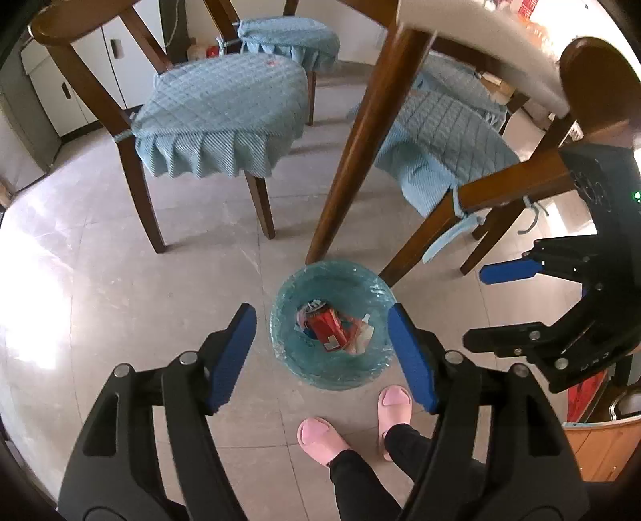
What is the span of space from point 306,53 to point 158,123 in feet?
1.90

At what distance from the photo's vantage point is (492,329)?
4.53 inches

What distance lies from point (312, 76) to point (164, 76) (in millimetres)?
540

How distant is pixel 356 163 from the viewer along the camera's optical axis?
0.40m

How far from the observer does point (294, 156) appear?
0.92 m

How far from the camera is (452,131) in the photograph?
46.8 cm

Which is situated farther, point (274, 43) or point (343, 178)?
point (274, 43)

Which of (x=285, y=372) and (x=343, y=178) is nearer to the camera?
(x=343, y=178)

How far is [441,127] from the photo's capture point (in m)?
0.46

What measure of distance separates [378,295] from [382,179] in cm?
60.5

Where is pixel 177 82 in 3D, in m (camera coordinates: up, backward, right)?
(0.422, -0.431, -0.362)

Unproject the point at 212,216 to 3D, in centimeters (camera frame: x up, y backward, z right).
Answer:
(11.4, -76.5, -36.4)

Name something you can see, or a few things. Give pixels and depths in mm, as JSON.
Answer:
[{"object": "red can", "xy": [329, 329], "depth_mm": 535}, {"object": "blue bag", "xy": [281, 321], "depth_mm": 434}, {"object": "brown table leg", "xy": [361, 132], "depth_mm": 348}]

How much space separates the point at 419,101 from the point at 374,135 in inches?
11.56

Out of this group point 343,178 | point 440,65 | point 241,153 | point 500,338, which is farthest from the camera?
point 440,65

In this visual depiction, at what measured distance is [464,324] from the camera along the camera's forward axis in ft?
2.44

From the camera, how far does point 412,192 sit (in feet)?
1.41

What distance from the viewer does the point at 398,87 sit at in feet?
0.88
